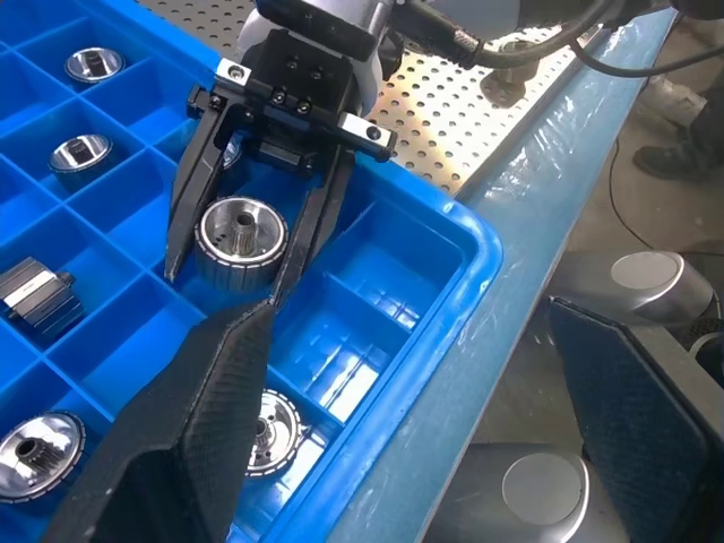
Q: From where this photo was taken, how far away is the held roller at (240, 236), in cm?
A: Approx. 17.2 centimeters
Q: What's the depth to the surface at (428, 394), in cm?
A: Approx. 22.3 centimeters
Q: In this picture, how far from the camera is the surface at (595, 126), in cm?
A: Approx. 35.5 centimeters
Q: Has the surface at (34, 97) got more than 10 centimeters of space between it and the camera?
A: Yes
